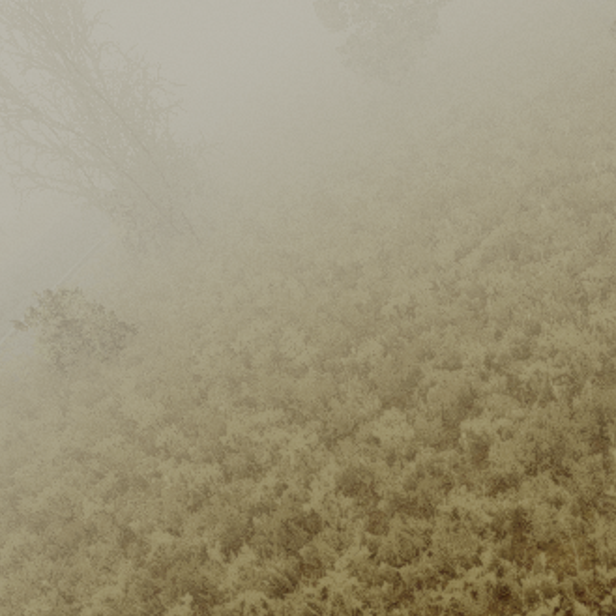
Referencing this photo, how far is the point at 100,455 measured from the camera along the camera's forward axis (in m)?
9.93

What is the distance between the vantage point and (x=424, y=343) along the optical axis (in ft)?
29.7

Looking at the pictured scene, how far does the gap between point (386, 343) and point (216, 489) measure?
3671mm

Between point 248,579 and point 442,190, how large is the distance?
9680 mm

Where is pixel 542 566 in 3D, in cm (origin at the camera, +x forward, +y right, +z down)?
(559, 218, 245)

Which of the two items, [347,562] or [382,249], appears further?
[382,249]

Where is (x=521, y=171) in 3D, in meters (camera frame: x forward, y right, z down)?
(13.61, 4.39, -2.74)

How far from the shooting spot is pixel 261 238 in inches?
687

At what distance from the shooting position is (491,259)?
1121cm

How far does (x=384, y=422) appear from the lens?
7911mm

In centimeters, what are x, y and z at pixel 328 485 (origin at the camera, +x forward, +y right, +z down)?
(750, 24, 230)

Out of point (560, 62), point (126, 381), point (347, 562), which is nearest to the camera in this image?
point (347, 562)

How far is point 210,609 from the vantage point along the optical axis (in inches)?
254

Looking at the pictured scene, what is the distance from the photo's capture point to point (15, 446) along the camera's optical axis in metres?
11.0

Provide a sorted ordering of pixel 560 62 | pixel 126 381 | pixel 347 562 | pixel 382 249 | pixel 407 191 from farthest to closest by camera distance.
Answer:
pixel 560 62 → pixel 407 191 → pixel 382 249 → pixel 126 381 → pixel 347 562

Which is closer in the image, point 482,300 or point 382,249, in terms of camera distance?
point 482,300

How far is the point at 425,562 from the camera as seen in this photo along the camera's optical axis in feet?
19.5

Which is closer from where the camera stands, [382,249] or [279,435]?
[279,435]

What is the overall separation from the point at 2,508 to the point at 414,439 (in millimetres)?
7450

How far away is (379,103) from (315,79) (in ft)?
42.7

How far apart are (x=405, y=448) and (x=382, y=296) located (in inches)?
159

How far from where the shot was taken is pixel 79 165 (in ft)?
63.0
